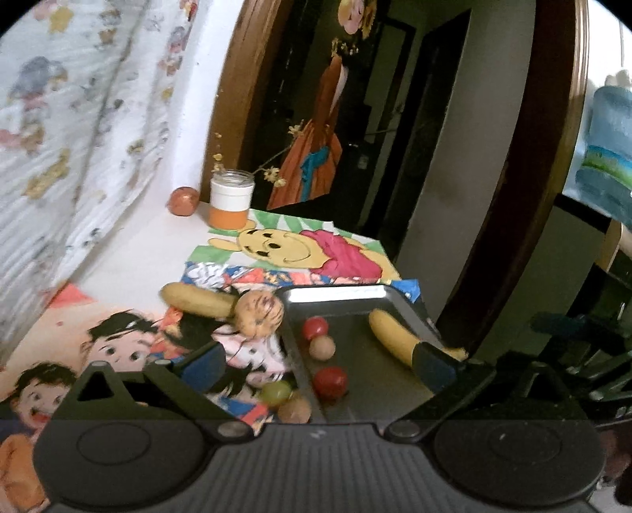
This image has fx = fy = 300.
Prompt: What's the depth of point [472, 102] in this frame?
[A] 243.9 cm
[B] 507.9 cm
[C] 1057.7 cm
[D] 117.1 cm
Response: D

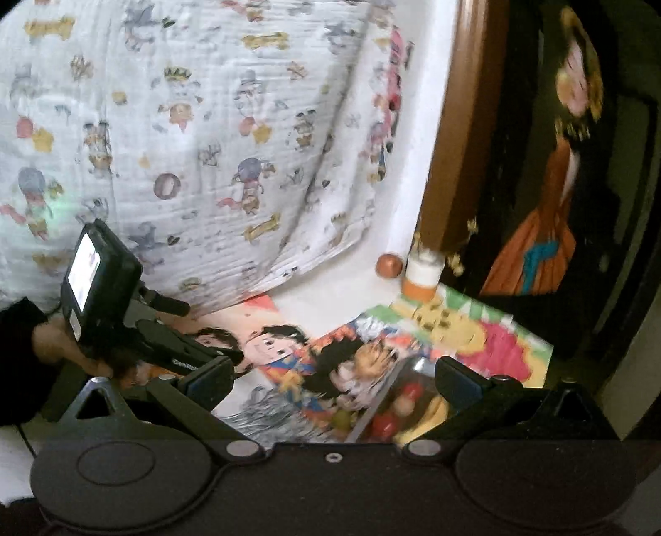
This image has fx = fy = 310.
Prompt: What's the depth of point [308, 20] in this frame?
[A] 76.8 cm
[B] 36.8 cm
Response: B

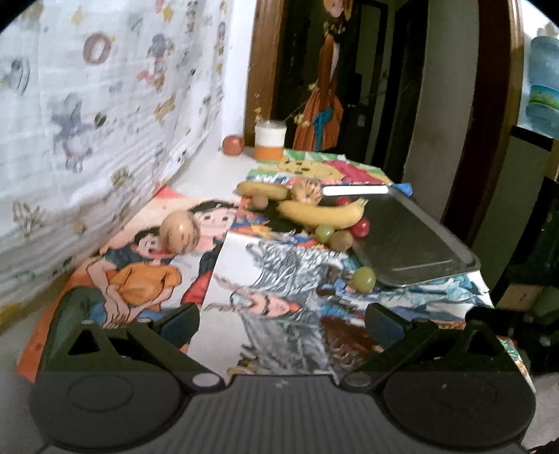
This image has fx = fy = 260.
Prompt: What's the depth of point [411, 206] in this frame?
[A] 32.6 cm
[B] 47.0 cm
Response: B

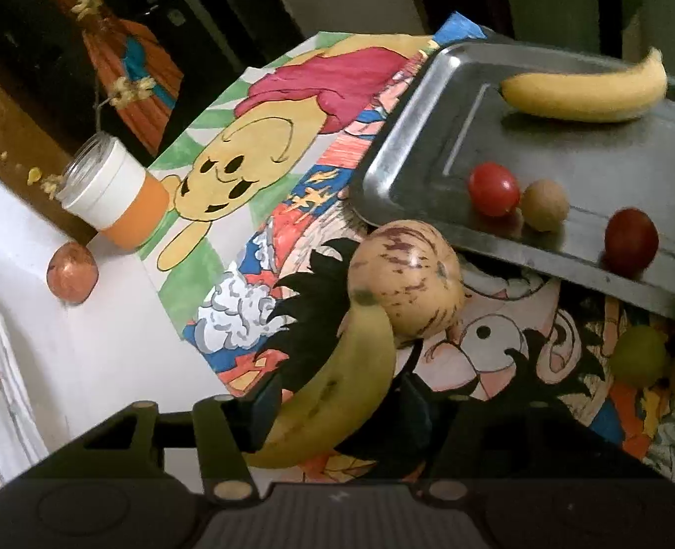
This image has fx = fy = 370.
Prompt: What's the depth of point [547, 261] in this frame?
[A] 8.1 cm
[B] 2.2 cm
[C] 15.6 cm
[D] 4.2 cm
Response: C

